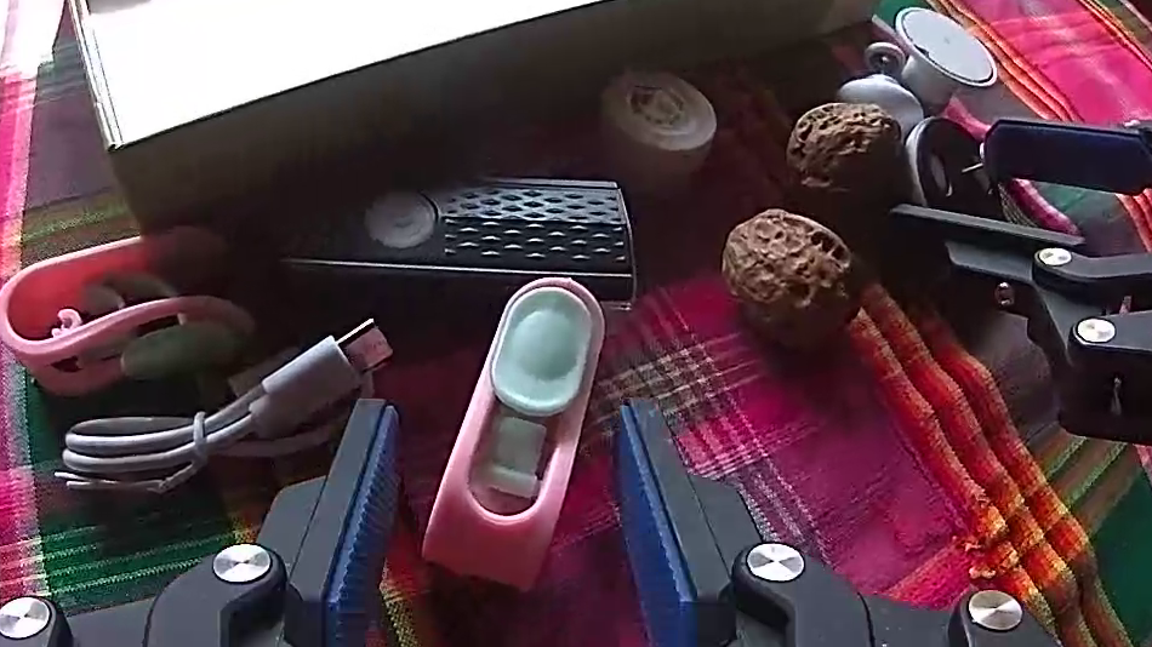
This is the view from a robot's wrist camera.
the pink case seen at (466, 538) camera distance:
10.0 centimeters
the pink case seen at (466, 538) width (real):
1.7 centimeters
